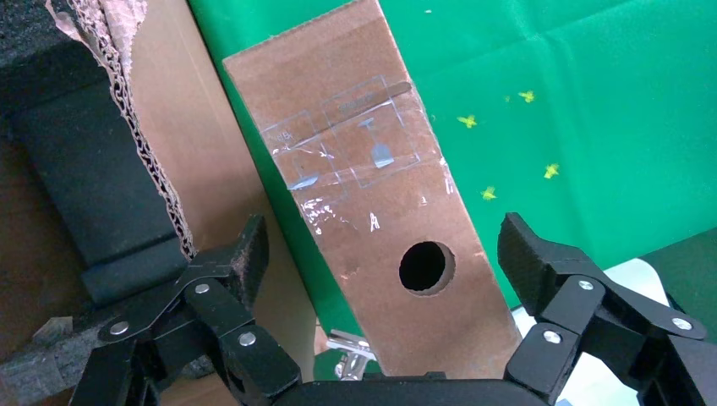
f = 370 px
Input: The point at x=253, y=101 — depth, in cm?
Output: 12.5
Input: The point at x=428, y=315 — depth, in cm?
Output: 14.3
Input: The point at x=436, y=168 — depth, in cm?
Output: 13.2
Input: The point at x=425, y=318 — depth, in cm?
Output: 14.3
